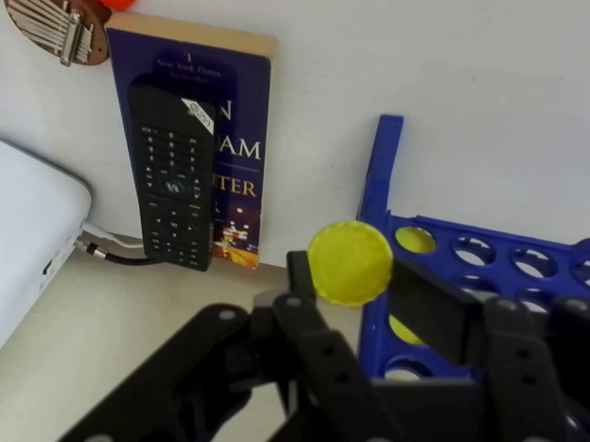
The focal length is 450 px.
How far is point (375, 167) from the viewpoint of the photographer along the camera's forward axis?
303 millimetres

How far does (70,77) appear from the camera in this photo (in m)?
0.327

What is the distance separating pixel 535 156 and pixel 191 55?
0.228 m

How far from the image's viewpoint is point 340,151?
328 mm

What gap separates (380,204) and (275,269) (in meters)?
0.220

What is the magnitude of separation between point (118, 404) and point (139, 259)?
0.374 m

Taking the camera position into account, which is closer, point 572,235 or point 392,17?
point 392,17

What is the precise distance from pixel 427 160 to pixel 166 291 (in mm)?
283

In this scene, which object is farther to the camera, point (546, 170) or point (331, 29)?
point (546, 170)

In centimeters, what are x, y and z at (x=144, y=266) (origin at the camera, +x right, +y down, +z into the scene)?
(-16.0, 4.9, 47.1)

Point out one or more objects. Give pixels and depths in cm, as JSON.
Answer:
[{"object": "thin yellow disc", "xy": [348, 261], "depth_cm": 16.8}, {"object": "rounded wooden thumb piano", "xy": [61, 27], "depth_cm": 27.6}, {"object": "thick paperback", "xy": [240, 121], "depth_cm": 29.3}]

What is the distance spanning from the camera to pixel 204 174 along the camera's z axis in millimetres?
296

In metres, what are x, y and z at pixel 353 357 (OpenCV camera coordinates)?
(0.012, 0.029, 0.094)

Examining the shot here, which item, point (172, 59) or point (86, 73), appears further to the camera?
point (86, 73)

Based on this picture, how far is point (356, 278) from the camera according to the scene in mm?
168

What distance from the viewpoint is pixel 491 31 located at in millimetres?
254

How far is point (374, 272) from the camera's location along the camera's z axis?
0.168 m

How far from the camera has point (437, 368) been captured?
0.431ft
